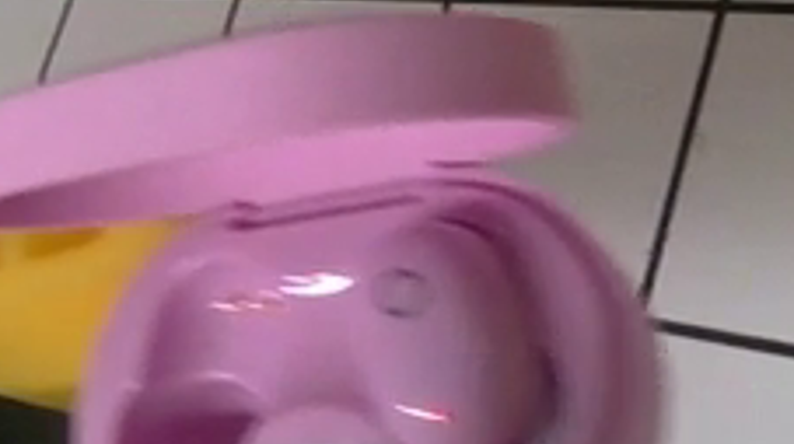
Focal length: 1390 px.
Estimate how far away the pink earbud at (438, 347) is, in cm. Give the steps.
Real span ≈ 1.4 cm
Edges: (365, 367), (530, 322)
Apparent span = √((530 - 365)² + (367 - 322)²) = 171 px
Distance = focal length · real span / apparent span = 1390 · 1.4 / 171 = 11.4 cm
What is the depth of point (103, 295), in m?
0.151
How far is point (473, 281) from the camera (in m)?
0.117
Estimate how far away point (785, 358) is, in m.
0.370
